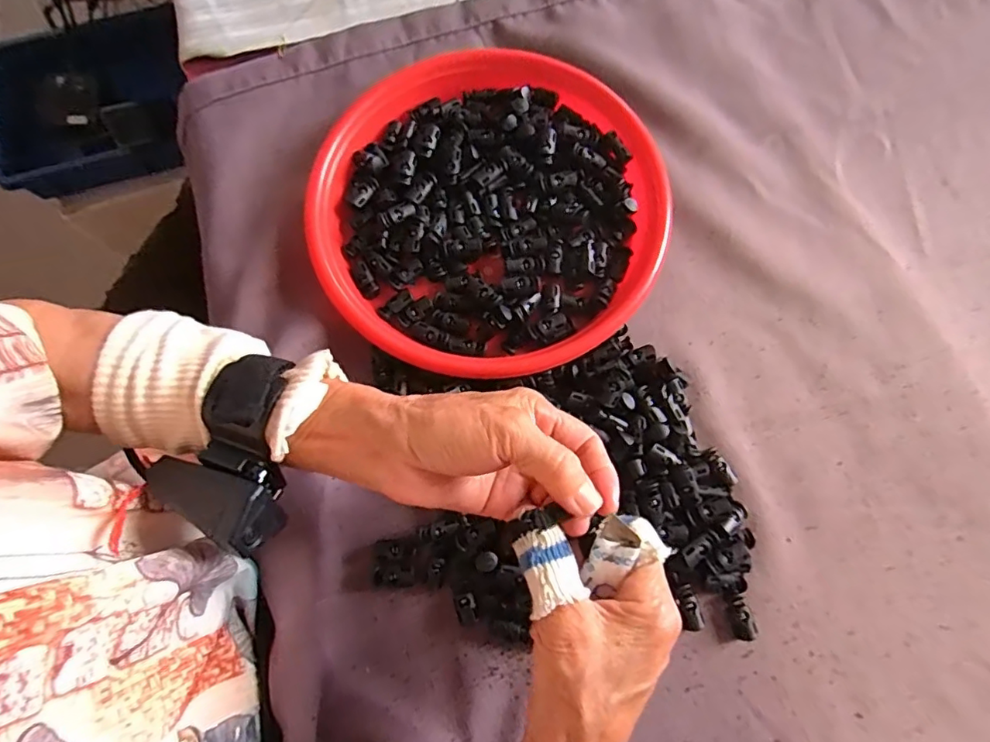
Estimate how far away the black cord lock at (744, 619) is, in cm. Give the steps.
Edge pixels: (734, 599), (749, 641)
Physical span ≈ 2.8 cm
Span in pixels = √((749 - 734)² + (641 - 599)²) = 45 px
Focal length ≈ 530 px
Distance from the camera = focal length · physical span / span in pixels = 530 · 2.8 / 45 = 33.0 cm
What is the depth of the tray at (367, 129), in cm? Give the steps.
Edge pixels: (303, 213), (673, 213)
Physical span ≈ 27.3 cm
Span in pixels = 673 - 303 = 370 px
Distance from the camera = focal length · physical span / span in pixels = 530 · 27.3 / 370 = 39.1 cm
